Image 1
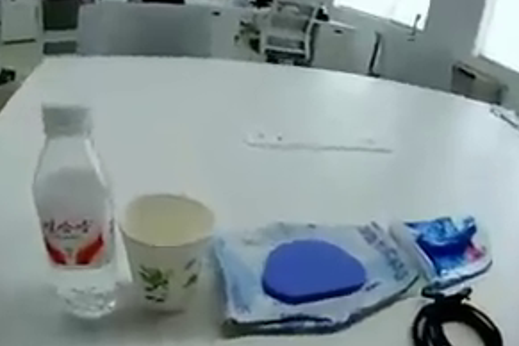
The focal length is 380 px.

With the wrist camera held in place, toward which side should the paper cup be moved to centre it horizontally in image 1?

right

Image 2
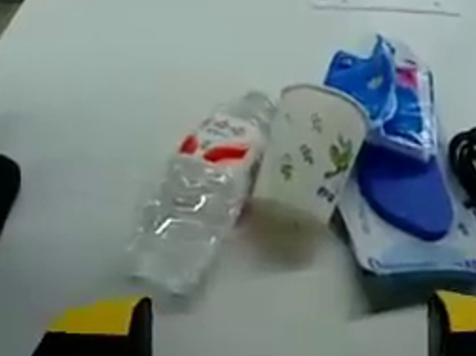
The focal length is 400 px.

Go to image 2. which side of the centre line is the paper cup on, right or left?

right

